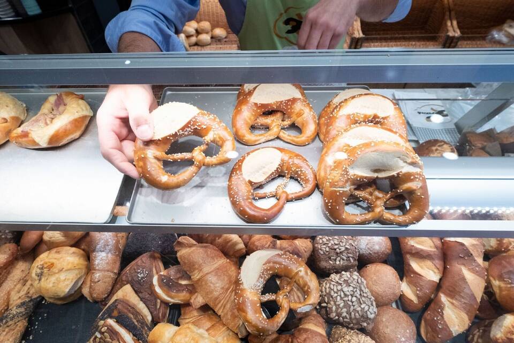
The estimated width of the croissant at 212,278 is 7.1 centimetres.
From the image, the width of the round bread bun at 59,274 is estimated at 10.1 centimetres.
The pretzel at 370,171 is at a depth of 54.7 centimetres.
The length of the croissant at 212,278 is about 18.1 centimetres.
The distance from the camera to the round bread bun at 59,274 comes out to 67.1 centimetres.
